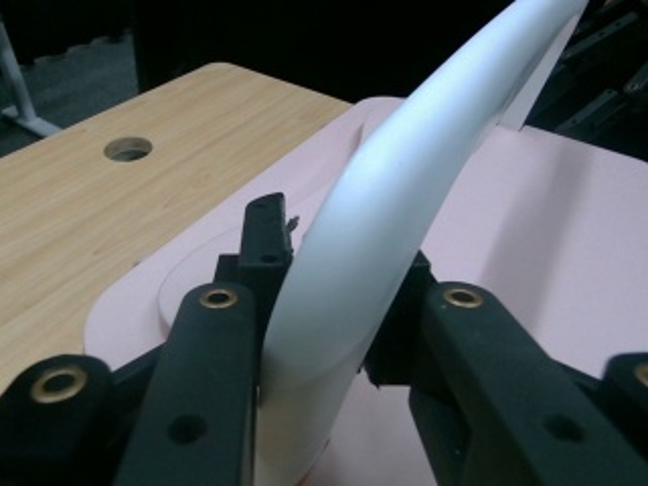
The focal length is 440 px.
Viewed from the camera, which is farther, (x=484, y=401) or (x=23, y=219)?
(x=23, y=219)

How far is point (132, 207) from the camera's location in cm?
38.1

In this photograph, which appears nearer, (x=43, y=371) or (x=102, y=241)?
(x=43, y=371)

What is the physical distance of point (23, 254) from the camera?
32.6 centimetres

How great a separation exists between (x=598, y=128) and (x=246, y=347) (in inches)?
13.16

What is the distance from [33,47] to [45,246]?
2222mm

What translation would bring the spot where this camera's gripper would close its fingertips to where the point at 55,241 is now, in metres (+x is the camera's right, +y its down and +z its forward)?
(-0.214, 0.004, 0.231)

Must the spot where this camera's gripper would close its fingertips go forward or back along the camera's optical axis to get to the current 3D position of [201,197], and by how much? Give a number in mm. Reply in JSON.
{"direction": "forward", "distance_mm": 295}

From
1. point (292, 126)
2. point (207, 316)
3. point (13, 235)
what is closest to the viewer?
point (207, 316)

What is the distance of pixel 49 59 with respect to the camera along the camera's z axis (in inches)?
81.61

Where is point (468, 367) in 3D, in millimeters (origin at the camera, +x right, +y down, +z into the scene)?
(20, 18, 64)

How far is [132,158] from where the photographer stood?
0.437 metres

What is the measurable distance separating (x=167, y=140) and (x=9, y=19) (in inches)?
80.50

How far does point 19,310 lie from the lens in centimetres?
28.8

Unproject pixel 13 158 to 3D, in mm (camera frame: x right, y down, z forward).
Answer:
(-314, -85, 415)

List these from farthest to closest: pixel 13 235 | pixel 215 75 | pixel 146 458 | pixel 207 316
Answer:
pixel 215 75
pixel 13 235
pixel 207 316
pixel 146 458

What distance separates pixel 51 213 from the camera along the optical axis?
0.363 metres

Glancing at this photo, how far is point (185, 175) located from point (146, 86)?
119.3 cm

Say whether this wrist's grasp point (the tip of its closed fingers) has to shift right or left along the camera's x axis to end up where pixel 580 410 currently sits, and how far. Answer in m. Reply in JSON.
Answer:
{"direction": "right", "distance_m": 0.036}

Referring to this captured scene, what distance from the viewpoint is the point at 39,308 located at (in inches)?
11.48

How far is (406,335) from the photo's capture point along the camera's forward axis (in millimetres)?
91

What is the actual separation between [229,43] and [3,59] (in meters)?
0.855

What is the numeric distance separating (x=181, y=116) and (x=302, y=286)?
492 millimetres

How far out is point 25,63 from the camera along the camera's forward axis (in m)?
1.965

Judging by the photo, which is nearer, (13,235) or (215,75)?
(13,235)

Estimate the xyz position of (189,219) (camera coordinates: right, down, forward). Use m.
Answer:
(-0.119, -0.020, 0.379)

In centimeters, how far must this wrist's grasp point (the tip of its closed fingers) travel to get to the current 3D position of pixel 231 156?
37.3
